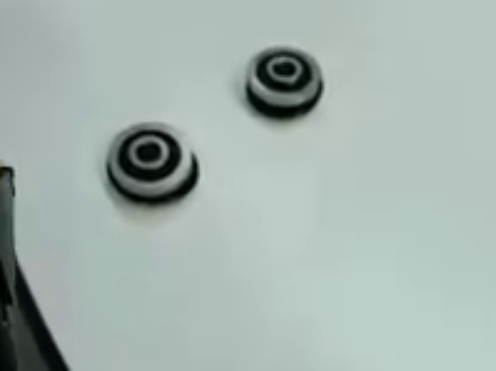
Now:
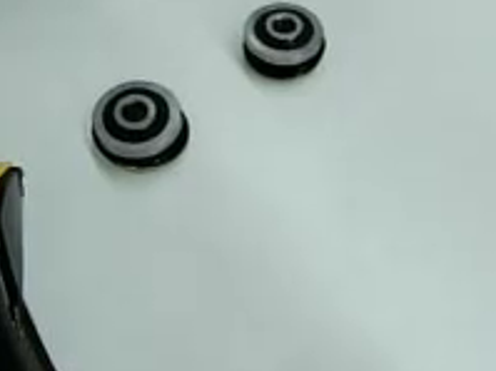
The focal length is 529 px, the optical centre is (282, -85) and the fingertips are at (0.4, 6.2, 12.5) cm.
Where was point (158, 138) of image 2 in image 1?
[171, 178]
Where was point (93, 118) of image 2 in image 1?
[108, 157]
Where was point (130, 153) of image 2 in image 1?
[145, 191]
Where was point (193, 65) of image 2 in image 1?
[197, 106]
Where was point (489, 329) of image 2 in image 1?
[491, 348]
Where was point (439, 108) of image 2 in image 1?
[433, 143]
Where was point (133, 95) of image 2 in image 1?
[146, 137]
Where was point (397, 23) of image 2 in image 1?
[391, 63]
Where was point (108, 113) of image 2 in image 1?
[123, 153]
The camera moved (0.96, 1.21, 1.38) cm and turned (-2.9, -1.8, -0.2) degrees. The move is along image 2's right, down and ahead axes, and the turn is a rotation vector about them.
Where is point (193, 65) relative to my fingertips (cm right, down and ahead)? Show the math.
Match in image 1: (197, 106)
Lens distortion: noticeable, but triangulation still works here
Corrected for the turn = (197, 106) rotated by (2.9, 1.8, 0.2) degrees = (215, 75)
Disparity in x = 215 − 193 = 22 px
Pixels from centre = 215 − 282 = -67 px
Depth = (focal length × move right − pixels from centre × move ahead) / disparity = (529 × 0.96 − (-67) × 1.38) / 22 = (507.84 − (-92.46)) / 22 = 600.3 / 22 = 27.3 cm
Right of the camera ≈ -4.8 cm
Down from the camera ≈ 8.1 cm
Offset = (right, down, depth) − fingertips = (-4.8, 8.1, 27.3) − (0.4, 6.2, 12.5) = (-5.2, 1.9, 14.8) cm
Between the fingers? no
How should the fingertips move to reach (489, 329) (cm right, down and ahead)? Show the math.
Match in image 1: (491, 348)
Lens distortion: too large to triangulate
Estimated depth ≈ 15.5 cm
Right of the camera ≈ 8.5 cm
Down from the camera ≈ 17.1 cm
Offset = (right, down, depth) − fingertips = (8.5, 17.1, 15.5) − (0.4, 6.2, 12.5) = (8.1, 10.9, 3.0) cm
Between the fingers? no
